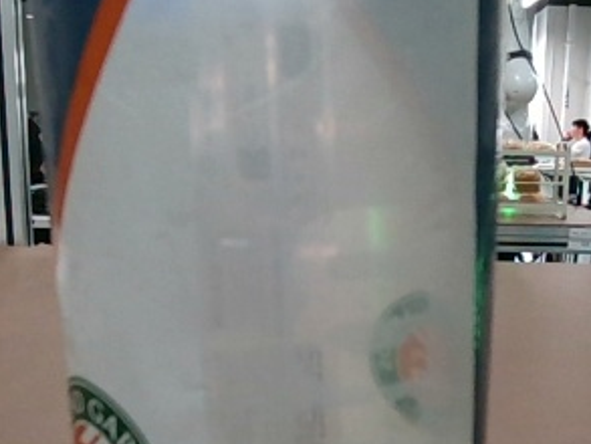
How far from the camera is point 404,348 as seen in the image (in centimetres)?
10.2

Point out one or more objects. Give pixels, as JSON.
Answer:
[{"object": "clear can", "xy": [283, 323]}]

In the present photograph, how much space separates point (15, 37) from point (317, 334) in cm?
112.6

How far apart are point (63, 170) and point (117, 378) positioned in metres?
0.028

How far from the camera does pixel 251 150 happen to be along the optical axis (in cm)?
9.7

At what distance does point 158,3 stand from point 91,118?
17 millimetres

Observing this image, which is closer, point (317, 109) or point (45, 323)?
point (317, 109)

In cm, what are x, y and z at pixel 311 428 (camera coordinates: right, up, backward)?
(0.2, -2.7, -10.1)

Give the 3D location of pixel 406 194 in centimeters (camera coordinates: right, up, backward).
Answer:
(1.4, 0.3, -10.0)

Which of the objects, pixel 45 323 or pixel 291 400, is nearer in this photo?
pixel 291 400

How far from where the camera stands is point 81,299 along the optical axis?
4.21 inches

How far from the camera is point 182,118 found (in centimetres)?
9.7

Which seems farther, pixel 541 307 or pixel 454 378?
pixel 541 307

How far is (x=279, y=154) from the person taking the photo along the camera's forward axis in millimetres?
97

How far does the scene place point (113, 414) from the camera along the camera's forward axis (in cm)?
10.6

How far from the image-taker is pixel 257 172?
0.097 meters

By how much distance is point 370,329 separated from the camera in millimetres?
101

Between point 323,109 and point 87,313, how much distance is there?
0.138 ft
